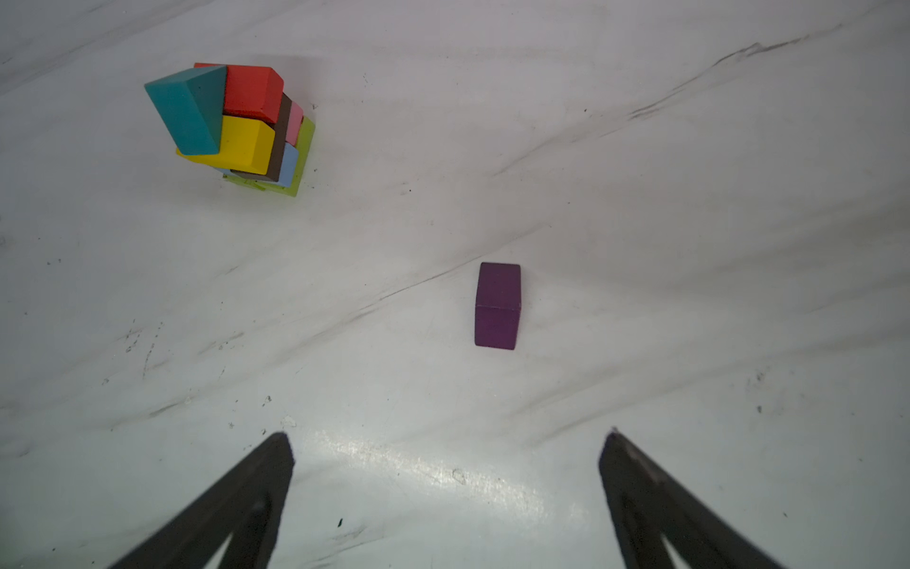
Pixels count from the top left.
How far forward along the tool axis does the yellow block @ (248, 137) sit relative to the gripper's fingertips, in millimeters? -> 166 mm.
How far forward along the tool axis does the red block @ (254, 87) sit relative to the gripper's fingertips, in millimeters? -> 182 mm.
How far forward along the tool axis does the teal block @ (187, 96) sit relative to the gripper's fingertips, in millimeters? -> 159 mm.
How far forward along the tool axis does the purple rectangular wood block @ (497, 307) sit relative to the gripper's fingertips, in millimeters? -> 111 mm.
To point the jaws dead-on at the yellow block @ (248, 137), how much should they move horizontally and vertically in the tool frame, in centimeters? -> Left: 12.7 cm / up: 6.5 cm.
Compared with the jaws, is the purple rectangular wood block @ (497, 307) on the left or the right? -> Right.
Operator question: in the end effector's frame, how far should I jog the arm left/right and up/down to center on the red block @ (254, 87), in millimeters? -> Left: 124 mm / up: 93 mm.
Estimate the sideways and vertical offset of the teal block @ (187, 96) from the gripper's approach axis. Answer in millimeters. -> Left: 154 mm / up: 88 mm.
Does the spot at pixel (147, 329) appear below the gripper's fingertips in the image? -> No.
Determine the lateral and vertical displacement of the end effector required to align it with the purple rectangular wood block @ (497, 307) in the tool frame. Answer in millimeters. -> Right: 37 mm / down: 25 mm.
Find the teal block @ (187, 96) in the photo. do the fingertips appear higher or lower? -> Lower.
